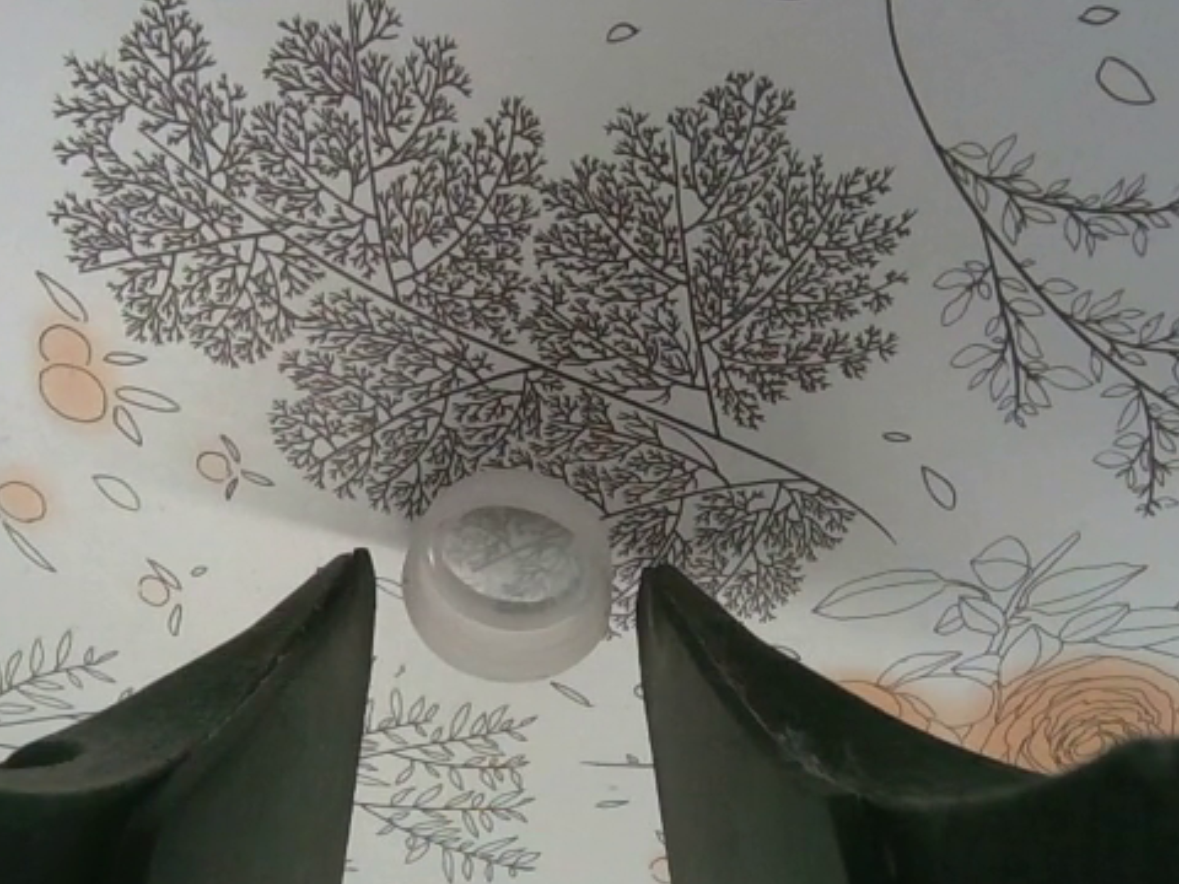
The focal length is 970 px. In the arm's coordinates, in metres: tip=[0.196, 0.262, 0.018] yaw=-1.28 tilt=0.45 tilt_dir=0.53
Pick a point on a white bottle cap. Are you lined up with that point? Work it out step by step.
White bottle cap: pixel (507, 573)
Where the gripper would land: (506, 572)
Offset right in the picture ≈ 0.000 m
Offset up in the picture ≈ 0.000 m
Picture right, in the arm's axes = (cos(yaw), sin(yaw)) = (cos(-1.28), sin(-1.28)) = (0.287, -0.958)
Picture up, in the arm's axes = (-sin(yaw), cos(yaw)) = (0.958, 0.287)
Move = offset right × picture right + offset up × picture up = 0.000 × (0.287, -0.958) + 0.000 × (0.958, 0.287) = (0.000, 0.000) m
New position = tip + move = (0.196, 0.262) + (0.000, 0.000) = (0.196, 0.262) m
Length of the move = √(0.000² + 0.000²) = 0.000 m
Lined up (within 0.02 m)? 0.000 < 0.02, so yes
